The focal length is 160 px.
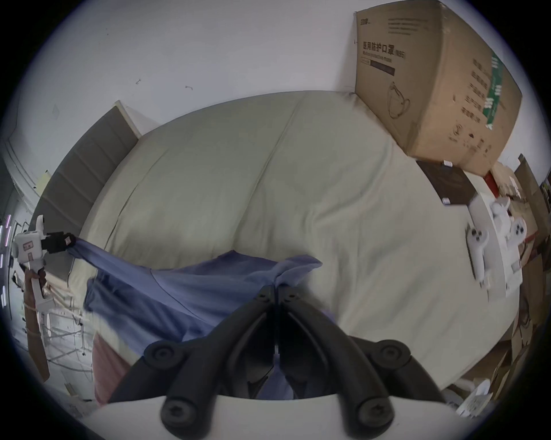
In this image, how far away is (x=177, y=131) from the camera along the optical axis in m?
0.631

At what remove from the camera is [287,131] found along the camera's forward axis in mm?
444

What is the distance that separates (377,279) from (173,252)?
0.381 m

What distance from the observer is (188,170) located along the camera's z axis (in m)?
0.422

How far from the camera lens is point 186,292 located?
15.8 centimetres

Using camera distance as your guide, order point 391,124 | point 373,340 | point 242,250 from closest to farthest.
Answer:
point 373,340
point 242,250
point 391,124

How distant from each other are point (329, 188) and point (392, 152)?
10.11 inches

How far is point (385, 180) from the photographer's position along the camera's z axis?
30.5cm

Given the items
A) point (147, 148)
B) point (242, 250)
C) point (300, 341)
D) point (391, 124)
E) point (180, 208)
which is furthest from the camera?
point (147, 148)

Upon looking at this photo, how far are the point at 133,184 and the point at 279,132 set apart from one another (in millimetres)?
579

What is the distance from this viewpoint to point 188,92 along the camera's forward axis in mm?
676

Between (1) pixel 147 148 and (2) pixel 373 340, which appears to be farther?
(1) pixel 147 148

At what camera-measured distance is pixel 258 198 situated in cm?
32.5

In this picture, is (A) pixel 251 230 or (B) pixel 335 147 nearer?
(A) pixel 251 230

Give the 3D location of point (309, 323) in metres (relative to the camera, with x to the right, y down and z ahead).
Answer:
(0.016, 0.047, 0.063)

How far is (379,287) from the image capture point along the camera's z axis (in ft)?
0.678

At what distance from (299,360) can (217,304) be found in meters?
0.117

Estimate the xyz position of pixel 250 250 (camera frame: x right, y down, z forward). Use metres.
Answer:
(-0.042, 0.052, 0.271)

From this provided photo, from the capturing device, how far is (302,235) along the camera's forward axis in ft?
0.893

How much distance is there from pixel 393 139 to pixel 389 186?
0.771ft

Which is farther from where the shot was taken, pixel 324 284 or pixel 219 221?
pixel 219 221

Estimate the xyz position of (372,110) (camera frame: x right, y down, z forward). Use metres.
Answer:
(0.407, -0.462, 0.499)

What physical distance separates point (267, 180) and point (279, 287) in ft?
0.916
